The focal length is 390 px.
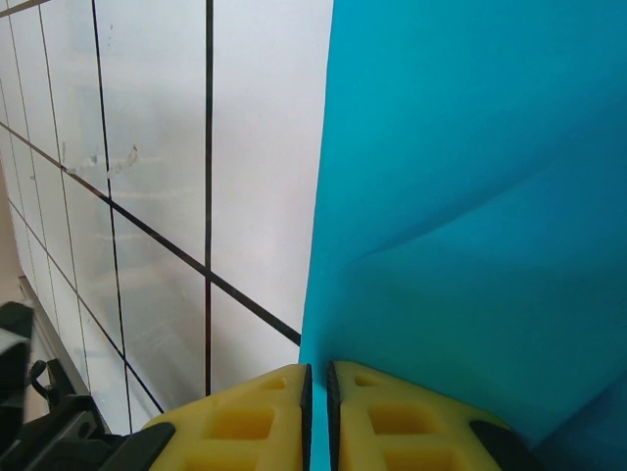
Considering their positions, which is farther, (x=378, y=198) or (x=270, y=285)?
(x=270, y=285)

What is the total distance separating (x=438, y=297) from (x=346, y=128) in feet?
0.119

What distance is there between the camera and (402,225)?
0.232 ft

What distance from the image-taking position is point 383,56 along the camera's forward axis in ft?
0.219

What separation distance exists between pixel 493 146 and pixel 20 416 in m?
0.147

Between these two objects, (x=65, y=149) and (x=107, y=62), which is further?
(x=65, y=149)

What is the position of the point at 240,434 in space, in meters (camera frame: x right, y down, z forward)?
(-0.014, 0.036, 0.072)

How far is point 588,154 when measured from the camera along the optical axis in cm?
4.9

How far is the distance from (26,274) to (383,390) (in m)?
0.581

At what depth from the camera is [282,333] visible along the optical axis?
11.1 cm

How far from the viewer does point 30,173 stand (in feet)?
1.165

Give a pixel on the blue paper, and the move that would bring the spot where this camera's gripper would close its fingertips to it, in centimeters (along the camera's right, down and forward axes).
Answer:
(470, 177), offset (2.2, -4.4, -3.3)

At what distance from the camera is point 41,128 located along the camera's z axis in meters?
0.289

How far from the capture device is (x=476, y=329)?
0.210ft

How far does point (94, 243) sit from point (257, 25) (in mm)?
197

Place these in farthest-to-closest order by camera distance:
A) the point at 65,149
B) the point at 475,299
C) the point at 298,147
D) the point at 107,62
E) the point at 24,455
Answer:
the point at 65,149, the point at 107,62, the point at 24,455, the point at 298,147, the point at 475,299

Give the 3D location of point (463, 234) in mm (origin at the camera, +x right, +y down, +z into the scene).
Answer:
(24, -1, 62)

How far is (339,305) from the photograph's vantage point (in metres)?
0.087
